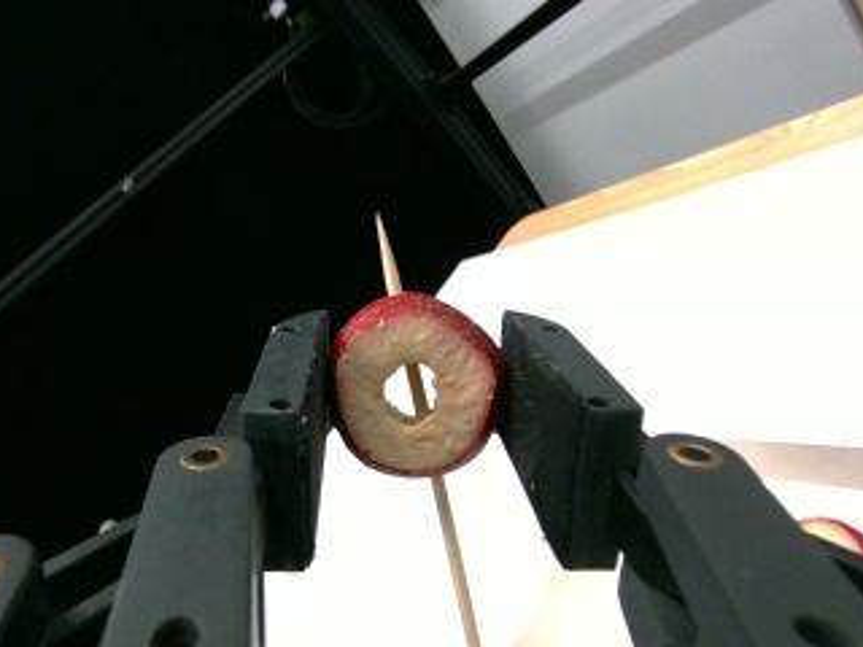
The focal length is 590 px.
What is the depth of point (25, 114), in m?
1.13
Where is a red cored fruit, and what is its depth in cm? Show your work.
Location: (408, 330)
Opposite edges: (335, 384), (500, 384)
Size in the image = 500 - 335 = 165 px
Real size ~ 2.4 cm
Depth = focal length * real size / size in the image = 590 * 2.4 / 165 = 8.6 cm
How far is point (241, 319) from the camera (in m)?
1.31
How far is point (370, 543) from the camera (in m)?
0.38
